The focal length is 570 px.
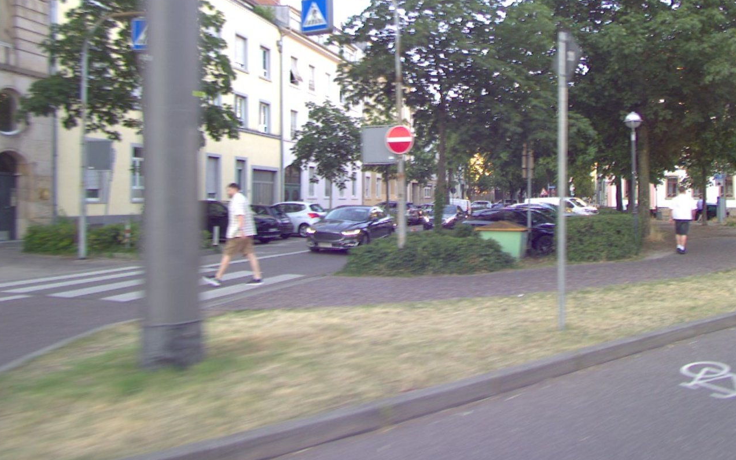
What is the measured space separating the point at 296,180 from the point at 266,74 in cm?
699

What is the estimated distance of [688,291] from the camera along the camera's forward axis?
827 cm

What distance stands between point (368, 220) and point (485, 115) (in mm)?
5906

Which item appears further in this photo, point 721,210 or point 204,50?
point 721,210

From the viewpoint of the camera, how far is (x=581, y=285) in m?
9.41

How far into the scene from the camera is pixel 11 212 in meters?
20.1

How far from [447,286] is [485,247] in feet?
8.51

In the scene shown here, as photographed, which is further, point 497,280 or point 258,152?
point 258,152

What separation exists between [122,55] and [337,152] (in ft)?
44.2

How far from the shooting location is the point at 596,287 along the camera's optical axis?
898 centimetres

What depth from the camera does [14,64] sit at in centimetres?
1934

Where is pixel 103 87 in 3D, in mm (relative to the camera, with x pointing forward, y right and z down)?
(18721, -8437, -4400)

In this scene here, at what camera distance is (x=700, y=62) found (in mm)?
15299

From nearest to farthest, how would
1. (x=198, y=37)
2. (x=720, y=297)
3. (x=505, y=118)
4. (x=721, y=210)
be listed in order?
1. (x=198, y=37)
2. (x=720, y=297)
3. (x=505, y=118)
4. (x=721, y=210)

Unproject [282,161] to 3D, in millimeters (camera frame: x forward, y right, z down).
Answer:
(35705, -5221, -4122)

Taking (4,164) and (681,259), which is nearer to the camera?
(681,259)

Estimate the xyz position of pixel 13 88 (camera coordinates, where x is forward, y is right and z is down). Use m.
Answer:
(19.42, -11.61, -4.50)

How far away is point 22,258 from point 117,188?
8241 mm

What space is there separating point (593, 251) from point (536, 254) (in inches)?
79.3

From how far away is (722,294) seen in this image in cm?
793

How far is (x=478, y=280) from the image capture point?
10.4 m

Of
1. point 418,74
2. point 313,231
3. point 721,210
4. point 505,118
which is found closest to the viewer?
point 505,118

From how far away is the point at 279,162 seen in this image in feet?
117
